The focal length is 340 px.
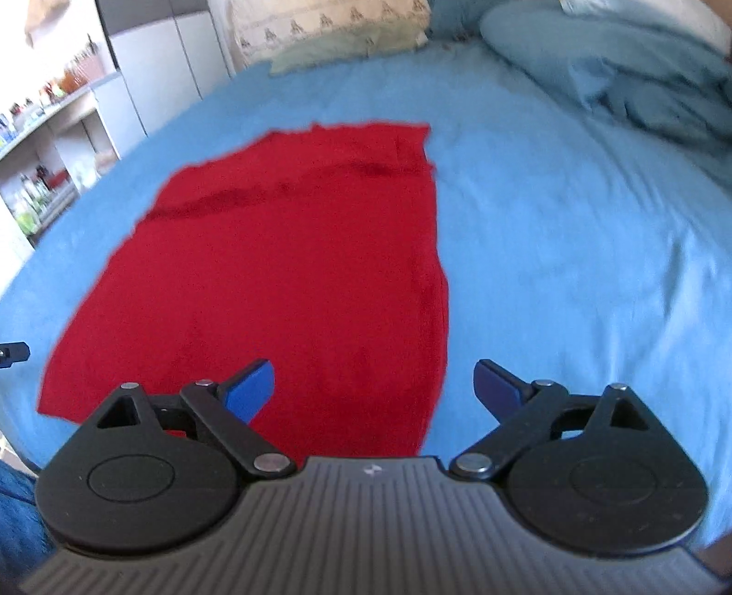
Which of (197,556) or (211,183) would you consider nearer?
(197,556)

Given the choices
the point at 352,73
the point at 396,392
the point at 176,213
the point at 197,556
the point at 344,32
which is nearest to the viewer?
the point at 197,556

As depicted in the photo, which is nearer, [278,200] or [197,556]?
[197,556]

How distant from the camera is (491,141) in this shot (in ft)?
1.263

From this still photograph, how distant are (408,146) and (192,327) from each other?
31.0 centimetres

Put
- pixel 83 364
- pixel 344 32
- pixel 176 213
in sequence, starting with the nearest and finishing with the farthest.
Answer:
pixel 83 364, pixel 176 213, pixel 344 32

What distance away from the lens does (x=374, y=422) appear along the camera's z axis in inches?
6.91

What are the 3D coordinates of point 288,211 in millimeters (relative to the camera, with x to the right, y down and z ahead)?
(-76, -84, 322)

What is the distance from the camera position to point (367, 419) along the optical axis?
0.177m

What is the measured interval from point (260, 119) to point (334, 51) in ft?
2.243

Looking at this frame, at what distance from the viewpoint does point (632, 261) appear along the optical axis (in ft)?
0.703

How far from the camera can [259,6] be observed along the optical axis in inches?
46.57

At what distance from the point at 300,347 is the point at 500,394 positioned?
0.142 meters

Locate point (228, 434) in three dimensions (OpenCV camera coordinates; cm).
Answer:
(-3.0, 3.0, 6.7)

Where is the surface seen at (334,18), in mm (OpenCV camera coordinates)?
(-158, -1313, 1216)

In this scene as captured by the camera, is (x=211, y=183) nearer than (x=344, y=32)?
Yes

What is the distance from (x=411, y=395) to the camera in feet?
0.595

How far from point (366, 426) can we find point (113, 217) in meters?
0.575

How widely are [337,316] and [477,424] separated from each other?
0.113 m

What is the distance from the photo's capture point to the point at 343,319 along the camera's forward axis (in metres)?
0.225

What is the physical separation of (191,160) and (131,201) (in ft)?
0.473

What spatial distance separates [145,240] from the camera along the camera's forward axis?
367mm

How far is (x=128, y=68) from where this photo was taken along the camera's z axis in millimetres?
846
